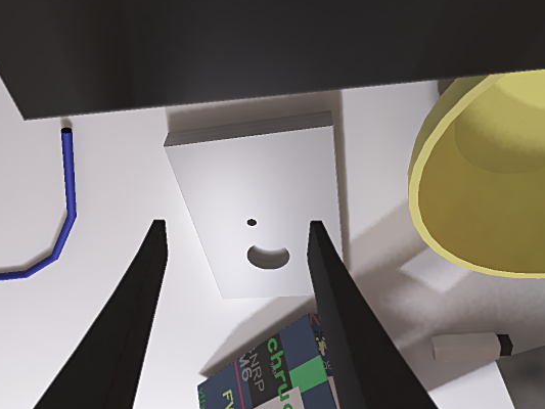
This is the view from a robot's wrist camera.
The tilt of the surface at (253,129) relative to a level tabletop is 89°.
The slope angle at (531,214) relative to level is 53°.
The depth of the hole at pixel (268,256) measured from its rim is 0.6 cm.
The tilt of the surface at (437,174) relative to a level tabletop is 49°.
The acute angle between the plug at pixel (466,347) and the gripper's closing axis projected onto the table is 16°.
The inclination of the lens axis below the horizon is 46°.
